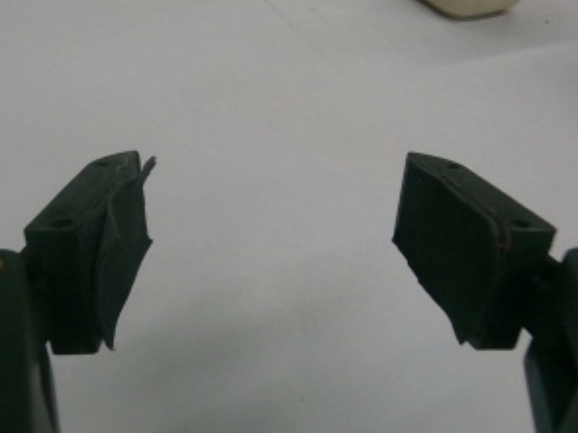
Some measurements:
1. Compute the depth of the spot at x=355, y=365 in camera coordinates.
15.4 cm
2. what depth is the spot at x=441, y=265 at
9.7 cm
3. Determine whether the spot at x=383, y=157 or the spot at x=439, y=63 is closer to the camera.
the spot at x=383, y=157
